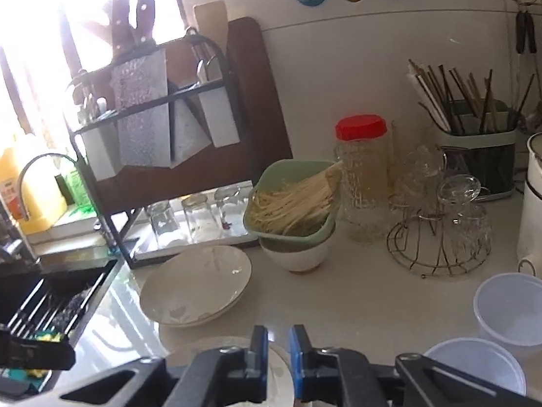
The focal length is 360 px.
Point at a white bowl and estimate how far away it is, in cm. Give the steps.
Pixel: (191, 289)
Edges: (147, 316), (247, 256)
Apparent span = sqrt((247 - 147)^2 + (316 - 256)^2) = 117 px
True span: about 18.4 cm
Distance = focal length * true span / apparent span = 360 * 18.4 / 117 = 56.6 cm
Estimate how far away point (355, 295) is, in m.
0.501
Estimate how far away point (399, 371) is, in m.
0.084
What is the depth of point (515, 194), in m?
0.610
